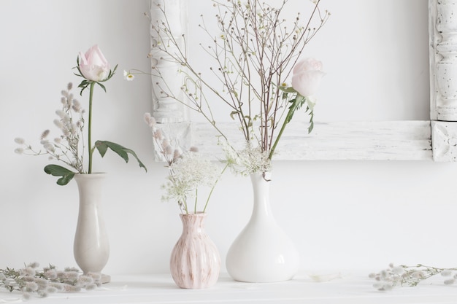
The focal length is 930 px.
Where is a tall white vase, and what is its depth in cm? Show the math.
Pixel: (90, 226)
Edges: (90, 173), (102, 281)
Size in pixels = √((102 − 90)² + (281 − 173)²) = 109 px
Physical size ≈ 17.6 cm
Distance from the camera = focal length × physical size / size in pixels = 930 × 17.6 / 109 = 150.2 cm
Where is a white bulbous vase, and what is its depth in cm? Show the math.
Pixel: (262, 244)
Edges: (260, 173), (263, 282)
Size in pixels = √((263 − 260)² + (282 − 173)²) = 109 px
Physical size ≈ 17.3 cm
Distance from the camera = focal length × physical size / size in pixels = 930 × 17.3 / 109 = 147.6 cm
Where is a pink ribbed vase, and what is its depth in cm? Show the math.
Pixel: (195, 255)
Edges: (193, 213), (196, 288)
Size in pixels = √((196 − 193)² + (288 − 213)²) = 75 px
Physical size ≈ 11.4 cm
Distance from the camera = focal length × physical size / size in pixels = 930 × 11.4 / 75 = 141.4 cm
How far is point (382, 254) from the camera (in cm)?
161.8
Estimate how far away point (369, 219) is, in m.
1.621
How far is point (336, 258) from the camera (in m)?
1.616
